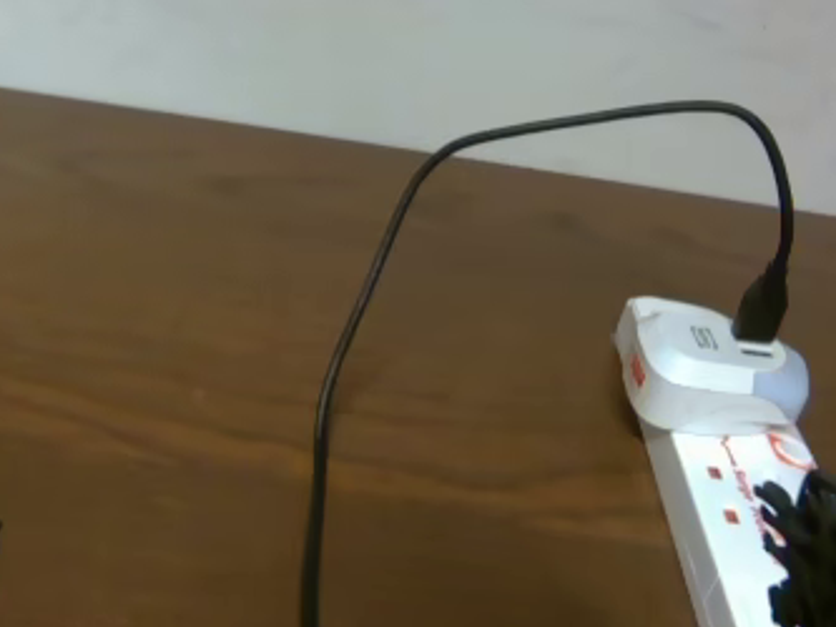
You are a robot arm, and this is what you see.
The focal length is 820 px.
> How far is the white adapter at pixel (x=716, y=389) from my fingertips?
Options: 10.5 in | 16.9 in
10.5 in
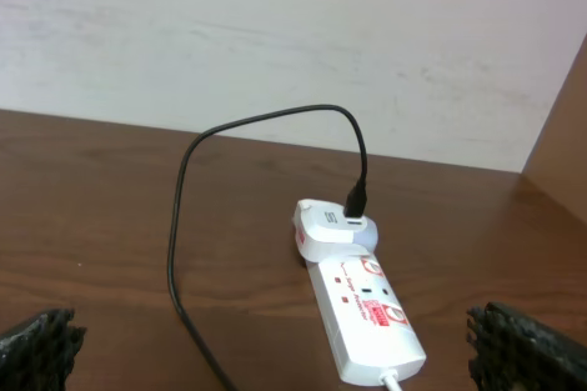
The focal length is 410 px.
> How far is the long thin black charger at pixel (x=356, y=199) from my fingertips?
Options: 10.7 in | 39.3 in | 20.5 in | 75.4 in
10.7 in
